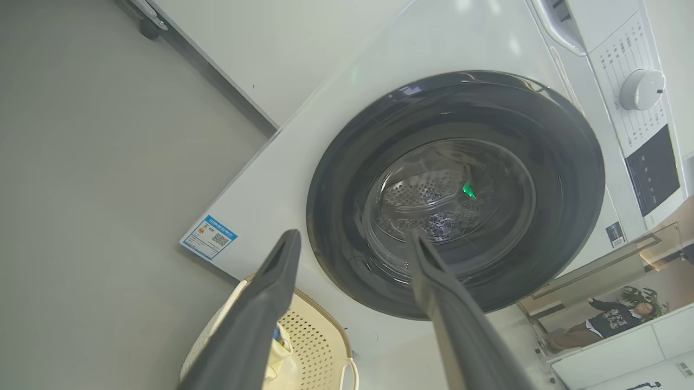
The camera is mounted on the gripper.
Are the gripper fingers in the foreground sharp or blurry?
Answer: Somewhat blurry
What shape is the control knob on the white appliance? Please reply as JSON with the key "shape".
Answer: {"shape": "round"}
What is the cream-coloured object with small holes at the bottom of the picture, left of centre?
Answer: It is a laundry basket with some cloth inside.
Estimate the camera's range to the surface at x=204, y=260. Use a full sentence.
Answer: The distance between the lens and the surface at x=204, y=260 is 59.4 centimetres.
